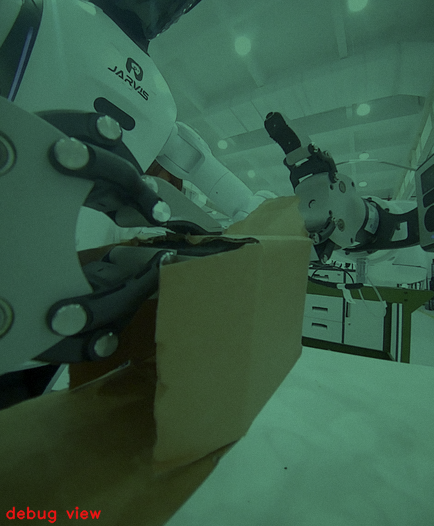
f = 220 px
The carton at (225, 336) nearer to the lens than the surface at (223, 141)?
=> Yes.
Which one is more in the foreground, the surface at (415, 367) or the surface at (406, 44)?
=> The surface at (415, 367).
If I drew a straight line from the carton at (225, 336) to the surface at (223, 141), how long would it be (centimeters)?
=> 557.0 centimetres.
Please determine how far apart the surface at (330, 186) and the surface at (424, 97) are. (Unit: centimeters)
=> 544.7 centimetres.
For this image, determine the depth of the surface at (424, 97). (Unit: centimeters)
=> 321.4 centimetres.
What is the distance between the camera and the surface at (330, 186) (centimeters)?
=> 18.6 centimetres.
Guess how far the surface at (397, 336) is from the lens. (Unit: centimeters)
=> 68.2 centimetres.
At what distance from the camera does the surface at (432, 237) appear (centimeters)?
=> 12.8 centimetres.
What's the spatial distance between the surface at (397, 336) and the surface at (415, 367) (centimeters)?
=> 33.2 centimetres.
